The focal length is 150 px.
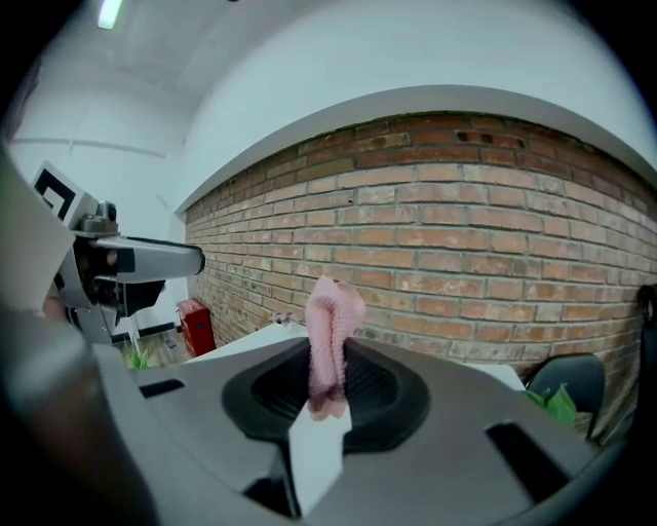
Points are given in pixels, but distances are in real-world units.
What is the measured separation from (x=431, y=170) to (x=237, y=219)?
0.864 meters

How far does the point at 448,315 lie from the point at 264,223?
28.59 inches

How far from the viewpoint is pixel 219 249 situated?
0.868 metres

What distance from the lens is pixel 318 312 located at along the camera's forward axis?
9.9cm

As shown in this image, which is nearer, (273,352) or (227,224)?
(273,352)

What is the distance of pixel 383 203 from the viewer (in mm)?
397

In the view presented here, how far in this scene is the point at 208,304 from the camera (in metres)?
1.035

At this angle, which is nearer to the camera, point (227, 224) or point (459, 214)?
point (459, 214)

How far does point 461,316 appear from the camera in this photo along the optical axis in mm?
309

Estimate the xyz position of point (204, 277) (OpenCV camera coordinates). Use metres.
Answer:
(-0.996, 0.141, 1.038)

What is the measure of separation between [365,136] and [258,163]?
0.533 m

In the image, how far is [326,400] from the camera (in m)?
0.083

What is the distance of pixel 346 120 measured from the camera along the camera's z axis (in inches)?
13.99

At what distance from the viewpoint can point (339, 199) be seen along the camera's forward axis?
0.459 meters

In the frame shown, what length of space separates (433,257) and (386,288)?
0.147 m

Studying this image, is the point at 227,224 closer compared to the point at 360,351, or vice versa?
the point at 360,351

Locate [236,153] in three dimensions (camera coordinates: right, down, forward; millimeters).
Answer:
(-384, -442, 509)

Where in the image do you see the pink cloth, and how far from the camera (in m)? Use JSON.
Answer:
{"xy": [331, 327], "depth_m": 0.095}
